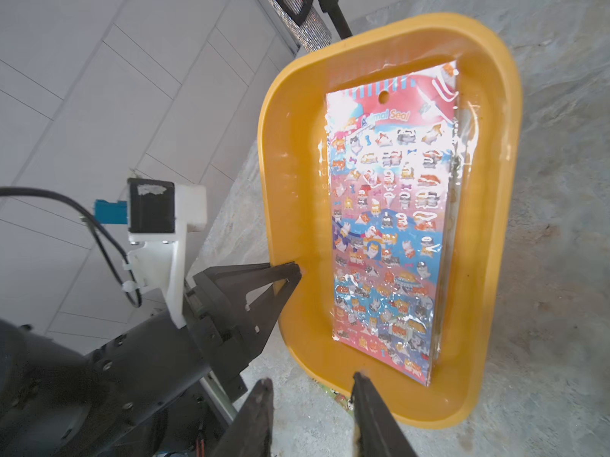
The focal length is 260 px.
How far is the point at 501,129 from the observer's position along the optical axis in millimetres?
125

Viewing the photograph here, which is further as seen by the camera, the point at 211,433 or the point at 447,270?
the point at 211,433

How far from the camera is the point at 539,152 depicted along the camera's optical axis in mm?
253

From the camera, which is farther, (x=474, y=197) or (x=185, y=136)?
(x=185, y=136)

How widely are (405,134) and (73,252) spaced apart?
0.63 meters

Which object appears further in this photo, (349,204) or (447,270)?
(349,204)

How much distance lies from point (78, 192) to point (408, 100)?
23.54 inches

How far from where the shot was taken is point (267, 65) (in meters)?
0.71

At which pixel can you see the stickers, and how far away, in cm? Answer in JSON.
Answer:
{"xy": [388, 238], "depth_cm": 19.9}

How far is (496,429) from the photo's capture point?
7.57 inches

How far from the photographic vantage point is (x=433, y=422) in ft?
0.57

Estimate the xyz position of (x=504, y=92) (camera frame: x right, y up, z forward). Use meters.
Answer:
(0.092, 0.058, 0.118)

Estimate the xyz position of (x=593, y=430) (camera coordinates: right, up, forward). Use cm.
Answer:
(19.9, -12.9, 16.4)

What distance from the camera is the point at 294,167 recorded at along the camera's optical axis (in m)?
0.24

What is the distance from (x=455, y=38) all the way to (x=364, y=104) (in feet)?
0.22

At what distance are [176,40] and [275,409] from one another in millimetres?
681

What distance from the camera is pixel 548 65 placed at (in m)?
0.28

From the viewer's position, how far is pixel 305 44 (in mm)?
379
